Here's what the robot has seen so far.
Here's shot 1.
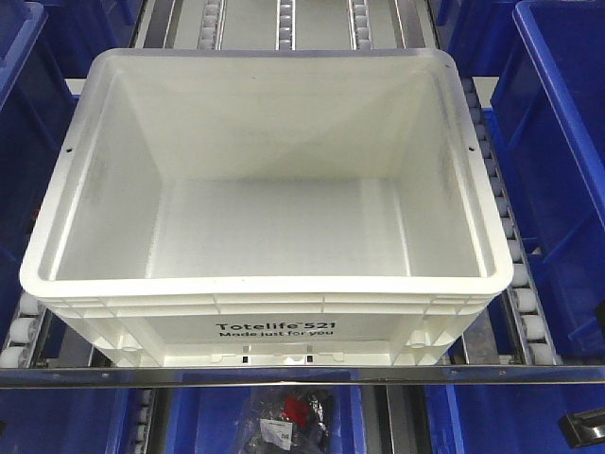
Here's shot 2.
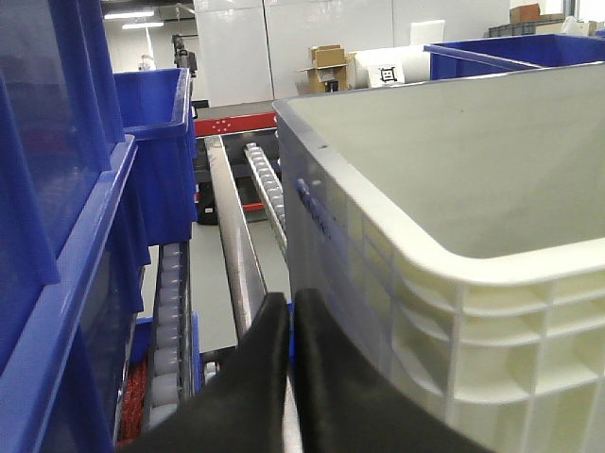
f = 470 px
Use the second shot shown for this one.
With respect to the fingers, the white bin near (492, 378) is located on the right.
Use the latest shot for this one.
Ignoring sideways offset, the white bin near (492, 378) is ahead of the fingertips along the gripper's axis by 0.022 meters.
